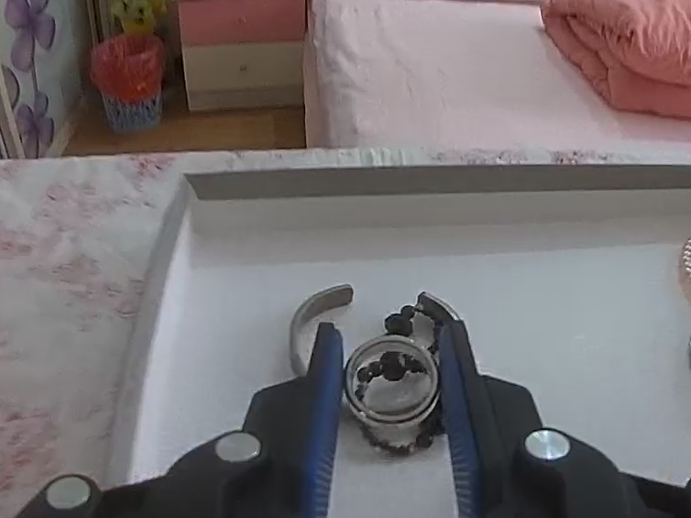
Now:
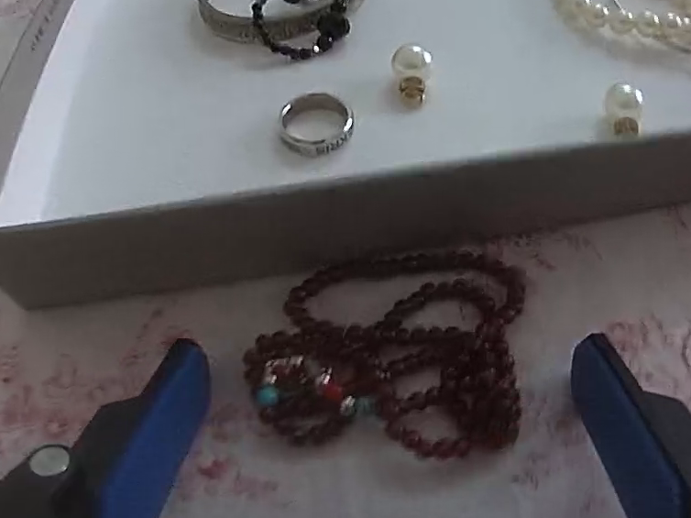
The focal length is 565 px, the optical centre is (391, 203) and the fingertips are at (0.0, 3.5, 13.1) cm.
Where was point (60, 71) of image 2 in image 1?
[147, 421]
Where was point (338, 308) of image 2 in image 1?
out of view
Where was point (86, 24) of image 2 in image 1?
[165, 353]
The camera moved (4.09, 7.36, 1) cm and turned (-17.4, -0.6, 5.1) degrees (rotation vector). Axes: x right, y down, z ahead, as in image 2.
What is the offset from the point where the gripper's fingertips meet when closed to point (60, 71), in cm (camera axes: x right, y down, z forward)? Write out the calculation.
Match in image 1: (147, 421)
Lens distortion: too large to triangulate
Depth ≈ 16.6 cm
Right of the camera ≈ -11.4 cm
Down from the camera ≈ -4.5 cm
Offset = (right, down, depth) − fingertips = (-11.4, -4.5, 16.6) − (0.0, 3.5, 13.1) = (-11.4, -8.0, 3.5) cm
Between the fingers? no
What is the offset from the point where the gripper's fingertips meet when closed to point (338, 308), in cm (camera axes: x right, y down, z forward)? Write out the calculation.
Match in image 1: out of view, so can't triangulate
Depth ≈ 12.8 cm
Right of the camera = (x − centre x) × depth / focal length = (338 − 391) × 12.8 / 565 = -1.2 cm
Down from the camera = (y − centre y) × depth / focal length = (308 − 203) × 12.8 / 565 = 2.4 cm
Offset = (right, down, depth) − fingertips = (-1.2, 2.4, 12.8) − (0.0, 3.5, 13.1) = (-1.2, -1.1, -0.3) cm
Between the fingers? maybe
